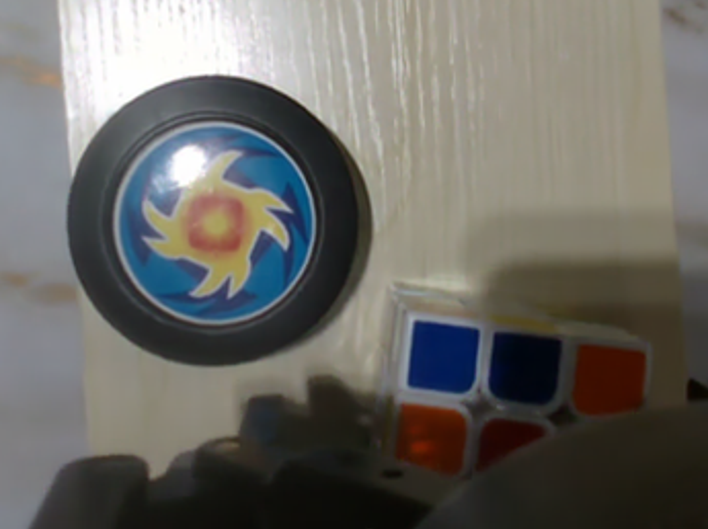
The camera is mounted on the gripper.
estimated width of the puck at 212,195	7.3 cm
